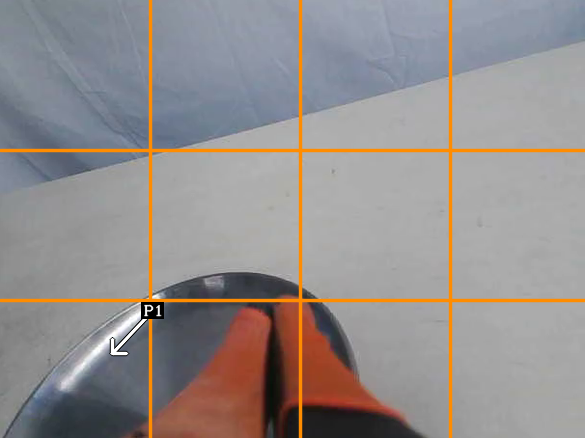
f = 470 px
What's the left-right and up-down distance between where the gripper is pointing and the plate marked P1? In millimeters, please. left by 134 millimeters / down by 185 millimeters
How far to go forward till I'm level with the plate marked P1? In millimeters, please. 236 millimeters
